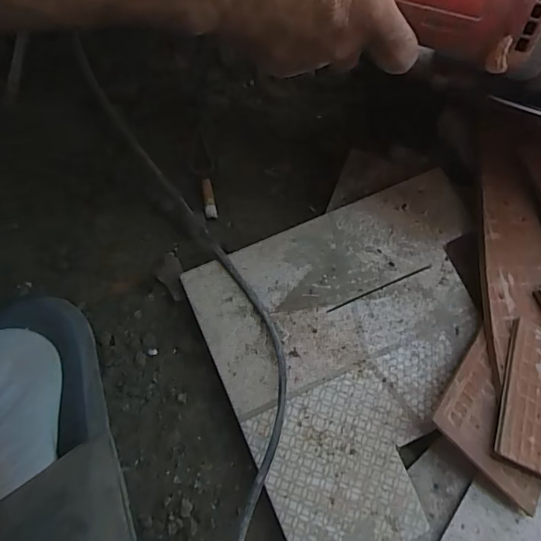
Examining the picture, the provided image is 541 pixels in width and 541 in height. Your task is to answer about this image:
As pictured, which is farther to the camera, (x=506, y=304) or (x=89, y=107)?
(x=89, y=107)

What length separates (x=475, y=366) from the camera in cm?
33.7

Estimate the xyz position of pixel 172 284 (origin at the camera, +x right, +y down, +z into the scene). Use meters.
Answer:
(-0.083, 0.012, 0.387)

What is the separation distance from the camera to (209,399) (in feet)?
1.205

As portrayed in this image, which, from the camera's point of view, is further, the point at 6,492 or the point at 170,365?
the point at 170,365

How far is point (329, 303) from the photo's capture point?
14.50 inches

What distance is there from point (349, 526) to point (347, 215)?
0.238 metres

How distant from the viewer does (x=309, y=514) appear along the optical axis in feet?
1.065

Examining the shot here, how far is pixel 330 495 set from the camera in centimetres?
32.9

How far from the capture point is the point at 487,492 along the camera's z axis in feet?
1.093

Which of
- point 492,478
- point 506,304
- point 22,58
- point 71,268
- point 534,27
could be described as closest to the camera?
point 534,27

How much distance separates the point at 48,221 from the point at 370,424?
320mm

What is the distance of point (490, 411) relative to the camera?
0.329 meters

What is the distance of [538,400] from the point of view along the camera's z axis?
32.9 cm

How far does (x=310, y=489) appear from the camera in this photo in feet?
1.081

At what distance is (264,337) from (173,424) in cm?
10.0

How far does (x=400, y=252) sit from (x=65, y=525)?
11.99 inches

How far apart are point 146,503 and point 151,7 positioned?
32.7cm

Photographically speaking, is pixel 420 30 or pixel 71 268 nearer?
pixel 420 30

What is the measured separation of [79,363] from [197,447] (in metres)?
0.111

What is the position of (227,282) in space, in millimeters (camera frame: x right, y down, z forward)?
(-35, 10, 370)

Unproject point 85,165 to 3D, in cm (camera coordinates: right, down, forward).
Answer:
(-16.9, -9.6, 41.8)

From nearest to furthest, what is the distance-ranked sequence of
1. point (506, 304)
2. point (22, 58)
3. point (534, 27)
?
point (534, 27)
point (506, 304)
point (22, 58)
